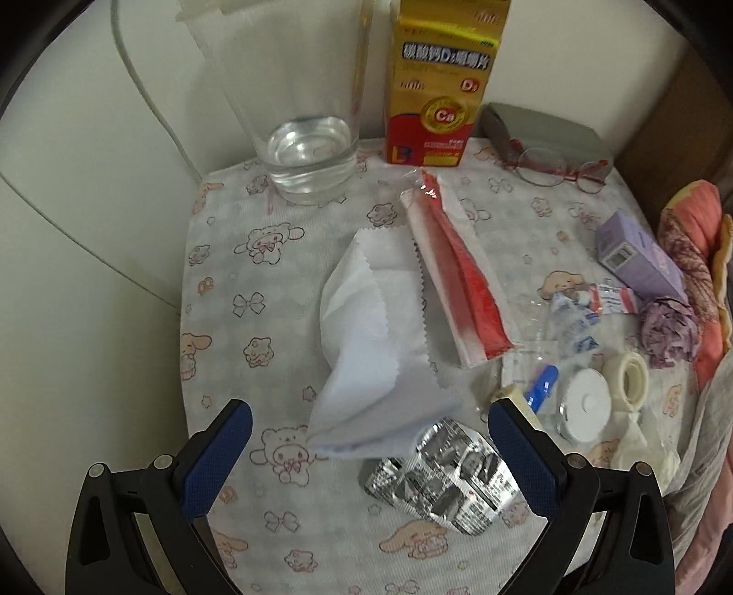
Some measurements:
So how far away from us is the yellow calcium tablet box seen at (440,87) in this picture? (Unit: mm) Answer in a sentence.
The range from the camera to the yellow calcium tablet box seen at (440,87) is 123 mm.
Distance, point (472,419) to the spent foil blister pack seen at (445,481)? (Unit: mm) Answer in a sentence.
From point (472,419) to the spent foil blister pack seen at (445,481) it is 37 mm.
In this photo, does the spent foil blister pack seen at (445,481) lie less than 300 mm from the point the shot was taken from?
yes
